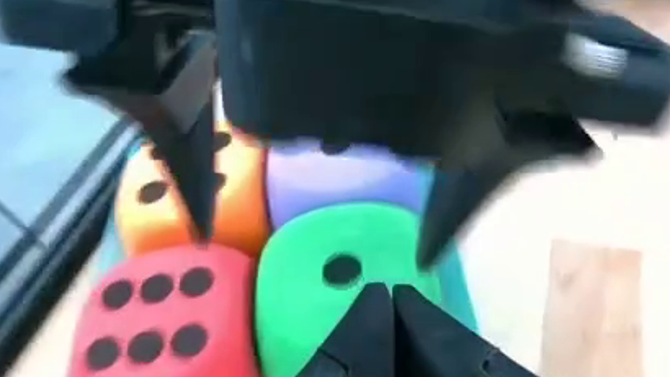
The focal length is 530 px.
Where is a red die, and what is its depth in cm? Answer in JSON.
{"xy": [164, 359], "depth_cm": 20.9}
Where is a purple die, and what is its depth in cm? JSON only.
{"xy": [327, 175], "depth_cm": 26.3}
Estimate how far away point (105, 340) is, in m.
0.218
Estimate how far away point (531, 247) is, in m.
0.305
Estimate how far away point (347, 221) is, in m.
0.236
